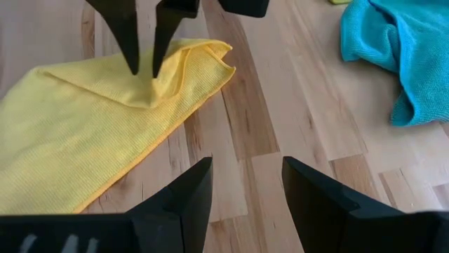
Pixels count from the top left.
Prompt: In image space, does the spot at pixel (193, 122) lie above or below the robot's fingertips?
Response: The spot at pixel (193, 122) appears above the robot's fingertips in the photo.

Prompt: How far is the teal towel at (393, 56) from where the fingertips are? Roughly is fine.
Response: Estimated at 24 centimeters.

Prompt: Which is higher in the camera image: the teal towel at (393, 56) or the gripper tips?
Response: In the camera image, the teal towel at (393, 56) appears higher than the gripper tips.

